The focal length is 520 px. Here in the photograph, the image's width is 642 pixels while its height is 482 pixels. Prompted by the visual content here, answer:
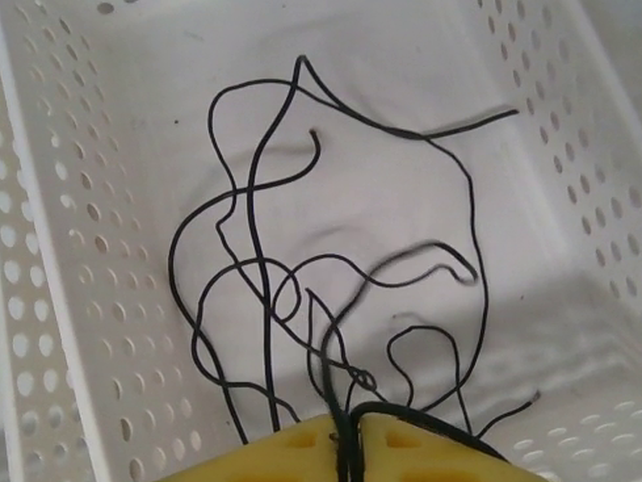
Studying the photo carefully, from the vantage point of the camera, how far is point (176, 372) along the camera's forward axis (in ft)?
0.783

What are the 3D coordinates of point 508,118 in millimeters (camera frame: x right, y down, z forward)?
(93, -60, 249)

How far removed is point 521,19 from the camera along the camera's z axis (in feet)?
0.685

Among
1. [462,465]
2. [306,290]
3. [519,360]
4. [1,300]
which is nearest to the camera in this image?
[462,465]

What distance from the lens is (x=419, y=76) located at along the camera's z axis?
262mm

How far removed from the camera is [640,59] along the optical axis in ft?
0.815

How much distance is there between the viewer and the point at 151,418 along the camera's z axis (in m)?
0.206

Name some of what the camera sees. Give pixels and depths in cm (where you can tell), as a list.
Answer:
- white basket (74,265): 19.7 cm
- dark cables (302,61)

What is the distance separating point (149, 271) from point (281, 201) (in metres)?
0.072

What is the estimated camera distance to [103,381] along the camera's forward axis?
187mm

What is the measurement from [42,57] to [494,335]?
0.774 feet

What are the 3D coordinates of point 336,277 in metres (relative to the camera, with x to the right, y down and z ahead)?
(0.008, 0.018, 0.252)

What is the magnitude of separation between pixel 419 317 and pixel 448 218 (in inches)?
1.95

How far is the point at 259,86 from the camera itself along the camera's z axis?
27.5cm

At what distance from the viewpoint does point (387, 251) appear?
0.250 meters

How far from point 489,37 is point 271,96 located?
113 millimetres

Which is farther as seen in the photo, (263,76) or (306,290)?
(263,76)

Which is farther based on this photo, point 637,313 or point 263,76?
point 263,76
